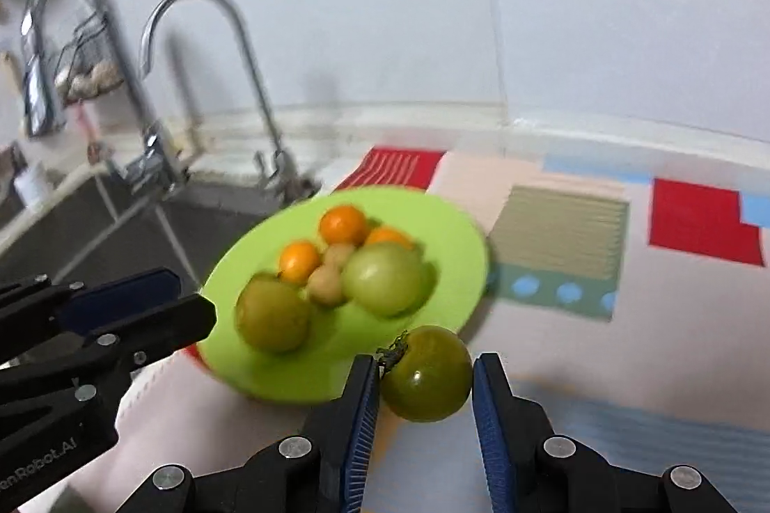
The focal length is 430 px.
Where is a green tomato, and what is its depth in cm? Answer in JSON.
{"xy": [428, 367], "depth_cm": 11.5}
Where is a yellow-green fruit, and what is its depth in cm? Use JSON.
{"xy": [270, 313], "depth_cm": 24.4}
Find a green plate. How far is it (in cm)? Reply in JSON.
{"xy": [312, 373], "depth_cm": 24.6}
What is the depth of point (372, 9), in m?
0.385
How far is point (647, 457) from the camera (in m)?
0.181
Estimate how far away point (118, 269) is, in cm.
44.0
